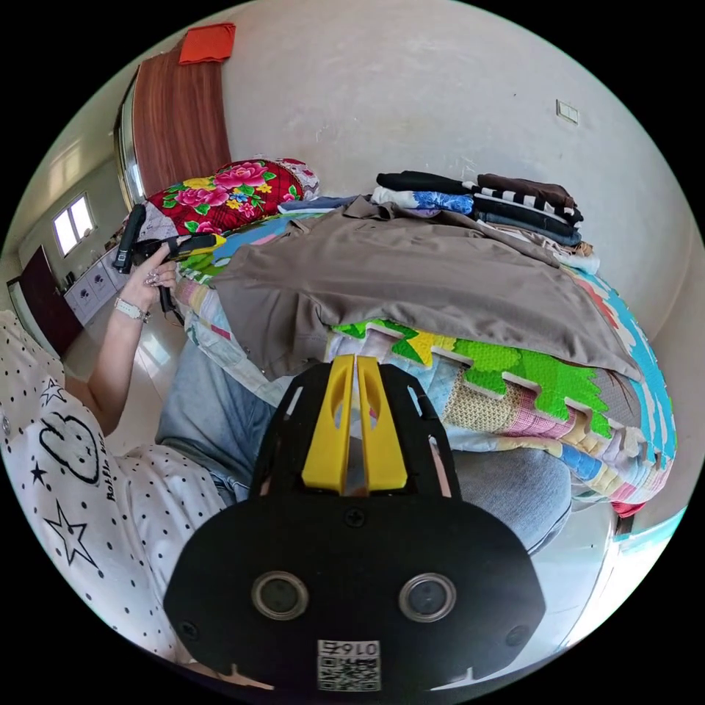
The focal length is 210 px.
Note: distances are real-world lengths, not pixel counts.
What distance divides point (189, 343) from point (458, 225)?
1.03 meters

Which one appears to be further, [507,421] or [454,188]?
[454,188]

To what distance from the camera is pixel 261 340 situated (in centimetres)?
41.7

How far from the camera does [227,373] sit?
554 mm

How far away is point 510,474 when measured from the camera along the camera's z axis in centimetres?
20.5

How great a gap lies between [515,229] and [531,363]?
796 mm

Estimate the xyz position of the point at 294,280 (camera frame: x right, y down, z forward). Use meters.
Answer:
(-0.122, -0.162, 0.399)

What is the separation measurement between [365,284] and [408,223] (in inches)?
21.53

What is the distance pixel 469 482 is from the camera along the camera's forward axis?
0.739 feet

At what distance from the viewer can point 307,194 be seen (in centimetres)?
114.4

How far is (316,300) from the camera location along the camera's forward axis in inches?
13.42

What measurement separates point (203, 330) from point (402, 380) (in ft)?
2.13

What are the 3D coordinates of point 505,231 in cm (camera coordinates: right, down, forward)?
(65.0, -54.6, 64.1)

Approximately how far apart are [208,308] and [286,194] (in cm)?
100.4

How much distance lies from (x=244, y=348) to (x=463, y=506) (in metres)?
0.50

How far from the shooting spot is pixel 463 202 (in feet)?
2.12

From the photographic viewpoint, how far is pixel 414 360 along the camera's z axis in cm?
27.0

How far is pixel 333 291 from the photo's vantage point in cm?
36.7

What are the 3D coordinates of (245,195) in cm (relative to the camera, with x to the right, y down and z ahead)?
(-61.1, -92.3, 85.4)

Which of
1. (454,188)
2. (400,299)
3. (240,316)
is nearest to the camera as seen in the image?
(400,299)

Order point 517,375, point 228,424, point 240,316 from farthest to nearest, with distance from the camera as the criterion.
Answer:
point 228,424 → point 240,316 → point 517,375

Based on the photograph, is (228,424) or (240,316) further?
(228,424)

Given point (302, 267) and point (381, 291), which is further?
point (302, 267)
